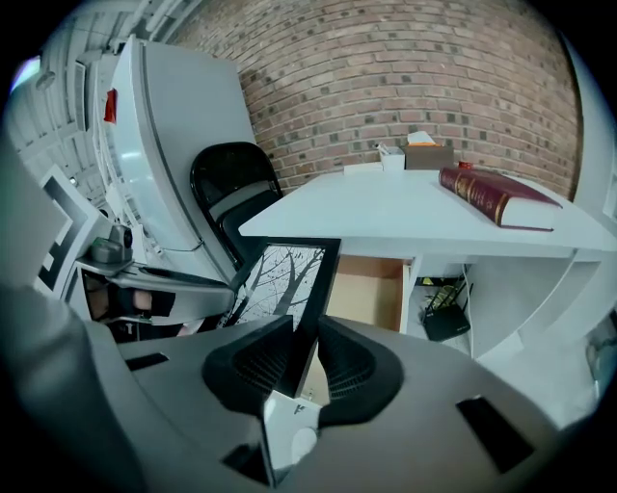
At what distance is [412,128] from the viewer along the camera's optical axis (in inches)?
17.81

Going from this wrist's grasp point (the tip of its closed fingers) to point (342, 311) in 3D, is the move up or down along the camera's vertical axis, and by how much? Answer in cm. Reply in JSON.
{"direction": "down", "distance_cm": 12.2}

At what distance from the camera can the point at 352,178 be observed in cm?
47.7

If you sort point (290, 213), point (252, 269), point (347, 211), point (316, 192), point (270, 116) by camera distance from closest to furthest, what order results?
1. point (252, 269)
2. point (347, 211)
3. point (290, 213)
4. point (316, 192)
5. point (270, 116)

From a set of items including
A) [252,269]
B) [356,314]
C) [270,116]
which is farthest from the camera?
[270,116]

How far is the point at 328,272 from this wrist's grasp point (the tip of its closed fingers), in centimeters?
4.6

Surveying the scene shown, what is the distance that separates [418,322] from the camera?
630 millimetres

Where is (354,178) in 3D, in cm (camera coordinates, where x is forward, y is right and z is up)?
(46.8, 16.0, 22.5)

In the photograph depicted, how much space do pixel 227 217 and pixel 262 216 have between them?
24.7cm

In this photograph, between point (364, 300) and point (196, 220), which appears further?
point (196, 220)

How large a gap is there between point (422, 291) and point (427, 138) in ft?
2.802

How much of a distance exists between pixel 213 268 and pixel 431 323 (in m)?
1.049

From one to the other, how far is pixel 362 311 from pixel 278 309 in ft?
0.939

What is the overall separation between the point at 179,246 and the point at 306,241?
0.515 meters

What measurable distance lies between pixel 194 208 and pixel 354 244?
0.497 m

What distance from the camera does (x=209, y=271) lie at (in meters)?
0.464

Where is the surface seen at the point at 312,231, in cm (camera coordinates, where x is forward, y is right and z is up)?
(21.1, 0.7, 1.7)

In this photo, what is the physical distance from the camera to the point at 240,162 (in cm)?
51.8

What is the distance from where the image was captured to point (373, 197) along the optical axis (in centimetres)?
27.8

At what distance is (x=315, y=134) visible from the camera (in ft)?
2.018

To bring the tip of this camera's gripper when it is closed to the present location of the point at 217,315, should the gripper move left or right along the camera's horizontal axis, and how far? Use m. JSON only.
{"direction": "left", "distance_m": 0.084}

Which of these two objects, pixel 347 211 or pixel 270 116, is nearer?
pixel 347 211

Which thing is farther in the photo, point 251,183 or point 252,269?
point 251,183

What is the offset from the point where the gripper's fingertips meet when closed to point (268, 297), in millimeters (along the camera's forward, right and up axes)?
(27, -31, 1)

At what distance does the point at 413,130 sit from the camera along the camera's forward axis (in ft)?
1.493

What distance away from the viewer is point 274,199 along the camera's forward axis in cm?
72.7

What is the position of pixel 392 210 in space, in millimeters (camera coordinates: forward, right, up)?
(213, 137, 53)
